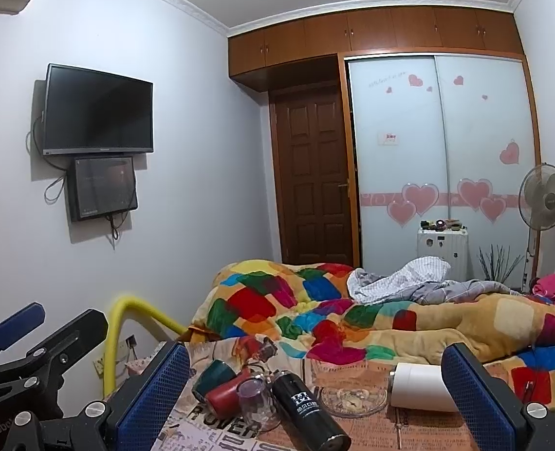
Q: At what distance from the camera does the dark green cup located at <208, 378> appear (centimeters)? Number only.
A: 54.7
Q: The surface at <336, 87> vs the surface at <437, 109>: is the first one nearer the camera?
A: No
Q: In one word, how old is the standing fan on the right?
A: Unknown
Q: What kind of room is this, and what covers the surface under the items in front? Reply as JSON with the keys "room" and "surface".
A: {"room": "bedroom", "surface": "beige printed cloth with lettering"}
Q: Let me know whether the point located at <422, 386> is farther from the camera than 20 cm.
A: Yes
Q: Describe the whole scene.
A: This is a bedroom with a colourful patchwork-style cover on the bed, a wall-mounted screen on the left, and a dark wooden door beside a sliding wardrobe decorated with pink hearts. In the foreground, several drinkware items, a clear dish and a white cylinder lie on a printed cloth. Parts of a gripper show at the lower edges of the view.
Q: Which one is farther, camera-wise: the red cup located at <225, 398> or the black flask located at <310, 415>?
A: red cup
